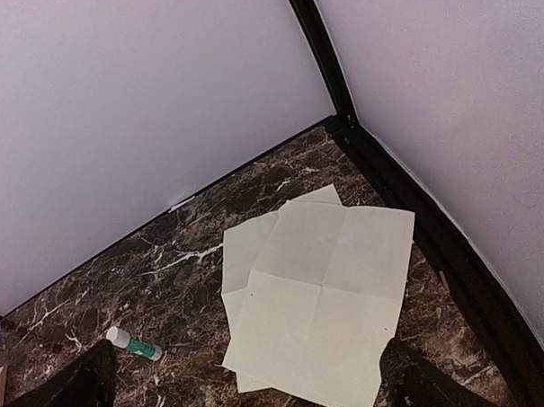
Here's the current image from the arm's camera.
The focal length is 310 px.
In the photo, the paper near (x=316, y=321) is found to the right of the gripper.
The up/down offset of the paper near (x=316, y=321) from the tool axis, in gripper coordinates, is 173 mm down.
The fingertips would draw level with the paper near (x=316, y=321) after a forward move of 177 mm.
